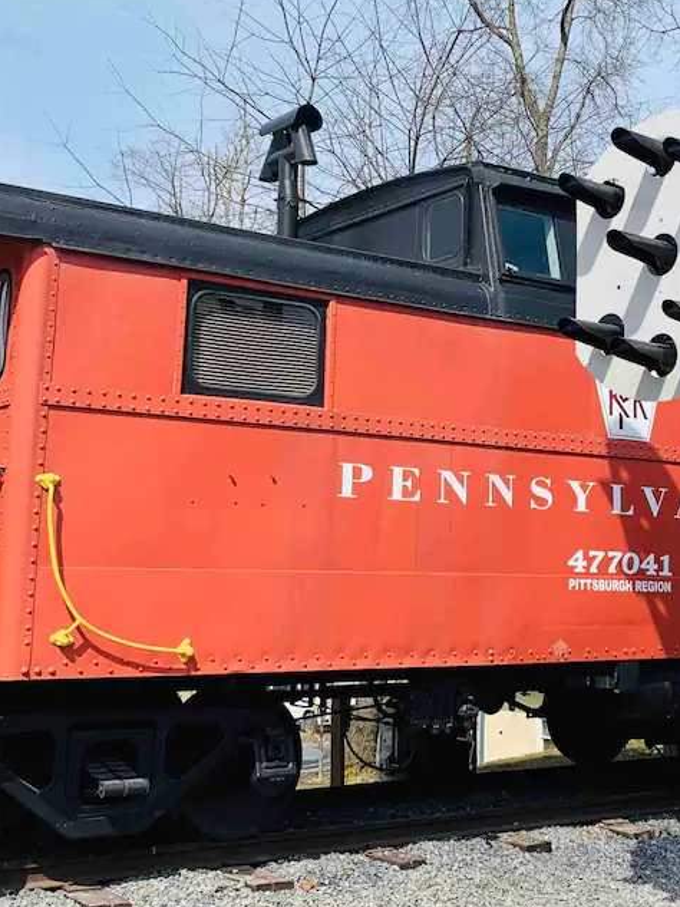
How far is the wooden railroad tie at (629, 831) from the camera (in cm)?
830.1
